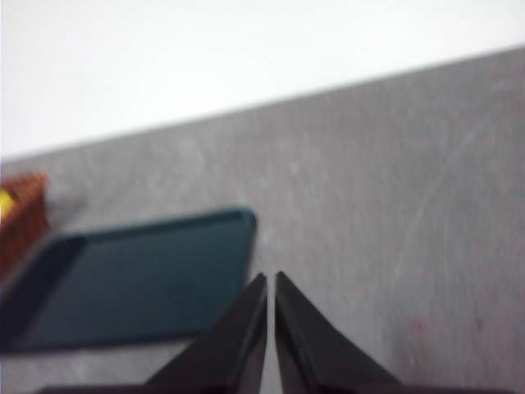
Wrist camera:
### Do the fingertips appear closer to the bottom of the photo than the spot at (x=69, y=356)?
No.

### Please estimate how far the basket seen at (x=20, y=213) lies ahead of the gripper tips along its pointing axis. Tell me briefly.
Roughly 30.6 cm.

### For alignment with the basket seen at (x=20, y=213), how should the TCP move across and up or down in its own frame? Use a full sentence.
It's 29.9 cm to the left and 11.0 cm down in the gripper's frame.

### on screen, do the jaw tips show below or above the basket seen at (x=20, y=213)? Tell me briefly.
In the image, the jaw tips are below the basket seen at (x=20, y=213).

